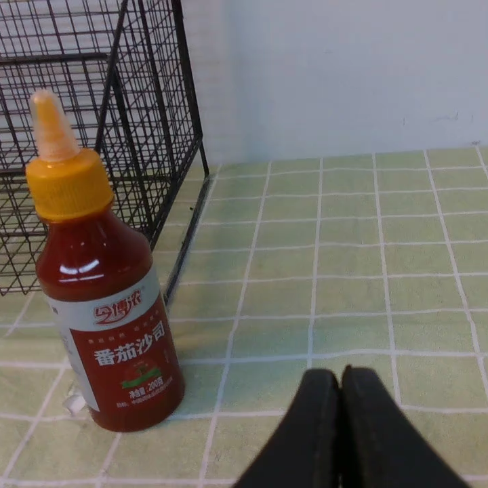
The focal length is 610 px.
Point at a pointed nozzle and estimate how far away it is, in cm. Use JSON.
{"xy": [55, 128], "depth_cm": 25.2}
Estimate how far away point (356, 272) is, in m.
0.423
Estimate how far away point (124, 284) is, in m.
0.276
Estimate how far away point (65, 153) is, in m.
0.255
